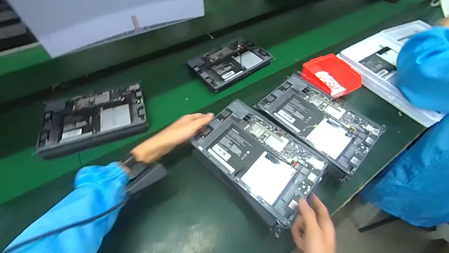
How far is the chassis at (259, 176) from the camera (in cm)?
41.4
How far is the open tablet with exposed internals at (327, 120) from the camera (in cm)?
47.4
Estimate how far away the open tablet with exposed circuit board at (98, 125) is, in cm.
51.9
